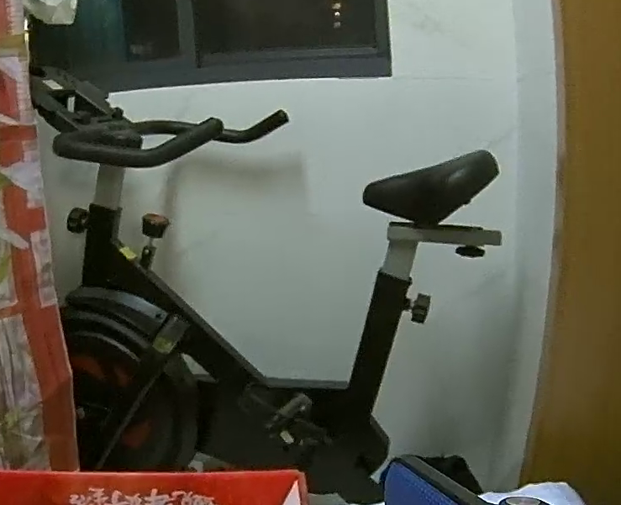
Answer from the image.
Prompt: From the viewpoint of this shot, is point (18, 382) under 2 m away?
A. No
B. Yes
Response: B

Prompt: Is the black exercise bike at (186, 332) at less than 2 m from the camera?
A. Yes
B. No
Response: A

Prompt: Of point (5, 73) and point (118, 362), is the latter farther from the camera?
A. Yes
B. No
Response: A

